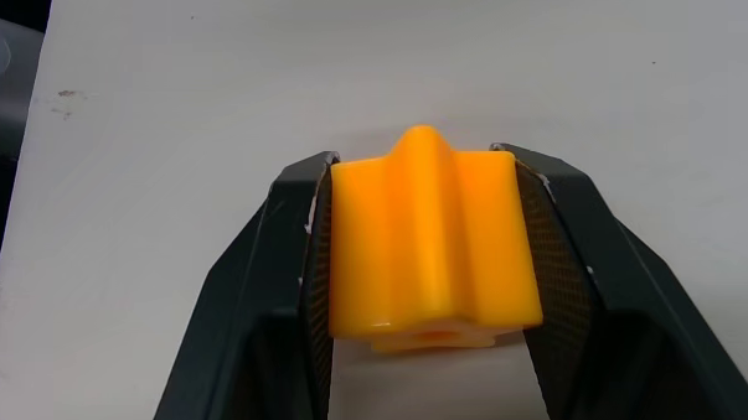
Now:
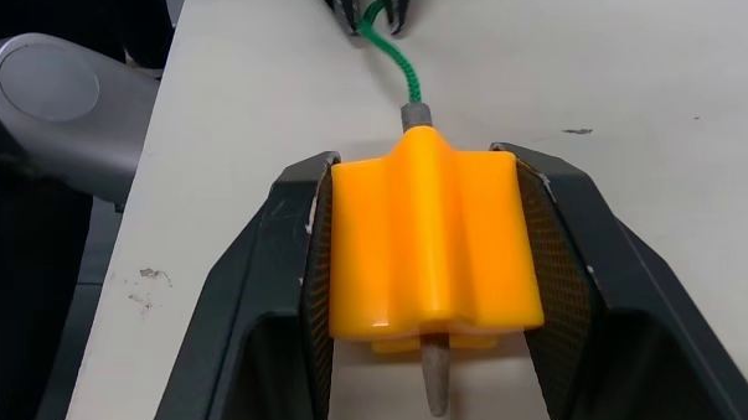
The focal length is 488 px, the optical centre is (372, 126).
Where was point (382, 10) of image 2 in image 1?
moved
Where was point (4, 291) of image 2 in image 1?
out of view
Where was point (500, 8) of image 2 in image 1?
out of view
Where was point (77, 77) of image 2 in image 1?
out of view
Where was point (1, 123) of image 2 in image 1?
out of view
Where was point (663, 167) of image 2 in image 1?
out of view
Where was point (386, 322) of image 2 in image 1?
moved
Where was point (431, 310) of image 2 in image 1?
moved
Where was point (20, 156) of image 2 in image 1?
out of view
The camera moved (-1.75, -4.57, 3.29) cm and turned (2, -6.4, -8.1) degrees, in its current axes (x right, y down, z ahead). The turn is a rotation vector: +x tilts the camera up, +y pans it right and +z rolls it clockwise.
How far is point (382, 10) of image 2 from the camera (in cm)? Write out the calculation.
Same point in image 1: it moved, so can't triangulate
Depth ~ 13.3 cm
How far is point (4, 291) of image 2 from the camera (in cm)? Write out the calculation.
Same point in image 1: out of view, so can't triangulate
Depth ~ 30.8 cm
